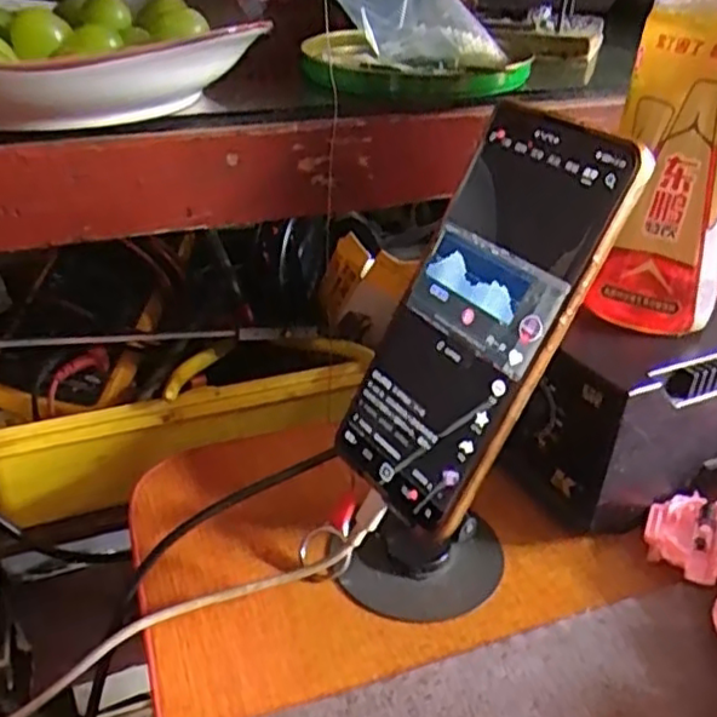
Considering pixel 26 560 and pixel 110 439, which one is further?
pixel 26 560

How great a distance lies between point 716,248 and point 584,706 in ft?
0.69

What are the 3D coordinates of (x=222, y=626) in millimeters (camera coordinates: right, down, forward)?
(-59, 116, 328)

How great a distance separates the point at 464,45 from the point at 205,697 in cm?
36.9

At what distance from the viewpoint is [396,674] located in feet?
1.01

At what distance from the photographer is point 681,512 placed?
14.84 inches

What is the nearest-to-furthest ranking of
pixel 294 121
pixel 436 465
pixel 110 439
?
pixel 436 465, pixel 294 121, pixel 110 439

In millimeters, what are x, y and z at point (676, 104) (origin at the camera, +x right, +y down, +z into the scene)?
(140, -112, 333)

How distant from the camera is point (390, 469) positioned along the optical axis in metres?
0.32

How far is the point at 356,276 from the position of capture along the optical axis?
48.5 cm

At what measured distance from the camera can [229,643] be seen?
0.32 metres

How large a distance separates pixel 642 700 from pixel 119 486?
31.5 centimetres

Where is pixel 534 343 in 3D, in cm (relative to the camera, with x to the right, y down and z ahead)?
(6.5, -0.6, 27.9)

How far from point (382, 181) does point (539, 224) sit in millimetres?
103

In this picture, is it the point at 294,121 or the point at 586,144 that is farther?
the point at 294,121

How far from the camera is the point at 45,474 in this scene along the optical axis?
43.9 centimetres

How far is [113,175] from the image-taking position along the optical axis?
1.148 feet

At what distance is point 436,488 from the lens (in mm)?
300

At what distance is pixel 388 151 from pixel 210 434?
0.20 m

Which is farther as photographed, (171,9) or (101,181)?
(171,9)

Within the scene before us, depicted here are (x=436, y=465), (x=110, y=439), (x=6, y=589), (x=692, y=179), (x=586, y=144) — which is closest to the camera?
(x=586, y=144)

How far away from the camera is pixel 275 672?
0.31 metres
